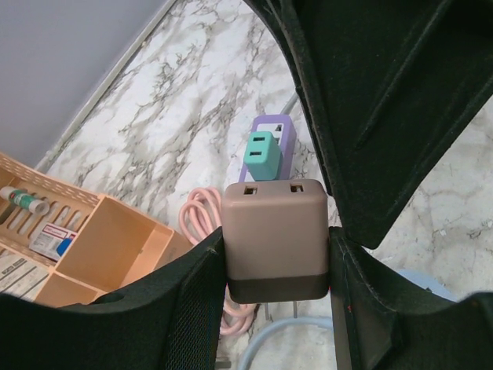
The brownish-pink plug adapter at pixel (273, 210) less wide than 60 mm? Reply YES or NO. YES
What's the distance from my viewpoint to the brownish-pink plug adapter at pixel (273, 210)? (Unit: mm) 123 mm
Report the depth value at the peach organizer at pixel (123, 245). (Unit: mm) 377 mm
